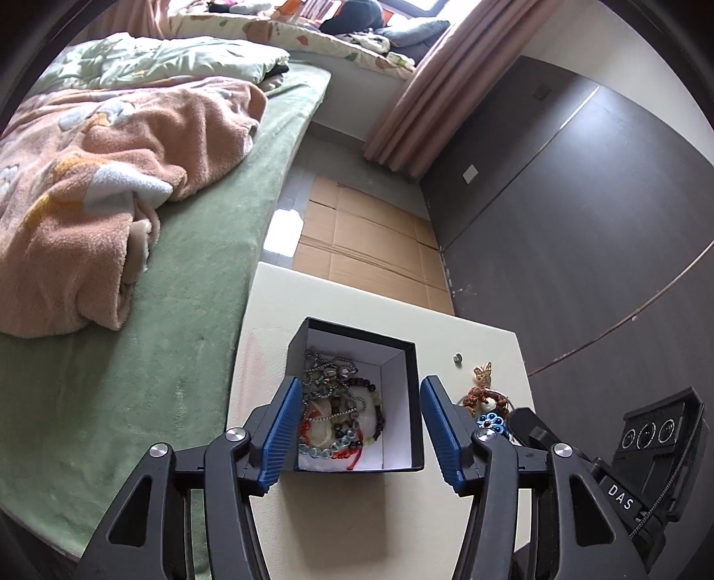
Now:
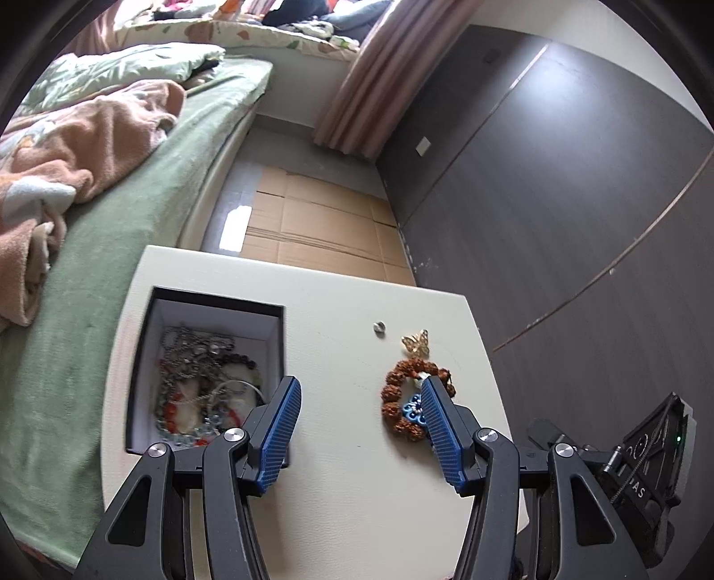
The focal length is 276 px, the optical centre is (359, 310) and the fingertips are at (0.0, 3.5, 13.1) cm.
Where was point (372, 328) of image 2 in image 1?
[453, 359]
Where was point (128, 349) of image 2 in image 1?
[253, 366]
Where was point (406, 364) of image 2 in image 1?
[478, 391]
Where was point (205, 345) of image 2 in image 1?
[335, 368]
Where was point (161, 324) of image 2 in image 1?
[304, 349]
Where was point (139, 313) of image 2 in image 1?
[261, 332]
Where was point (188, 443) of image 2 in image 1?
[326, 456]
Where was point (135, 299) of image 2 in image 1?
[254, 317]
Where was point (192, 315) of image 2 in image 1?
[330, 342]
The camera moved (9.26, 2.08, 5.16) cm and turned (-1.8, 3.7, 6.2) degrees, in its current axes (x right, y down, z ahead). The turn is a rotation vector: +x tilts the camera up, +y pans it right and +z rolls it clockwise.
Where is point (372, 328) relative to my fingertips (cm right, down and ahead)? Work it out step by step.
In image 1: (453, 359)
Lens distortion: too large to triangulate
Estimated depth ≈ 30.4 cm
Right of the camera = (x − centre x) × depth / focal length = (372 − 359) × 30.4 / 276 = 1.4 cm
Down from the camera = (y − centre y) × depth / focal length = (328 − 310) × 30.4 / 276 = 2.0 cm
Offset = (right, down, depth) − fingertips = (1.4, 2.0, 30.4) − (0.0, 3.5, 13.1) = (1.4, -1.5, 17.3) cm
Between the fingers? no
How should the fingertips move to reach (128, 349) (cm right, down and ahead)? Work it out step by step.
In image 1: (253, 366)
Lens distortion: too large to triangulate
Estimated depth ≈ 17.0 cm
Right of the camera ≈ -19.4 cm
Down from the camera ≈ 3.3 cm
Offset = (right, down, depth) − fingertips = (-19.4, 3.3, 17.0) − (0.0, 3.5, 13.1) = (-19.4, -0.2, 3.9) cm
Between the fingers? no
